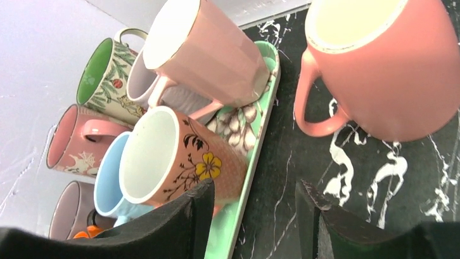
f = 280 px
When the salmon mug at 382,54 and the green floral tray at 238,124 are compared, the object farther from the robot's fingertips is the green floral tray.
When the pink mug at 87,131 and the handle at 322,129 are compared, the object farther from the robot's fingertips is the pink mug.
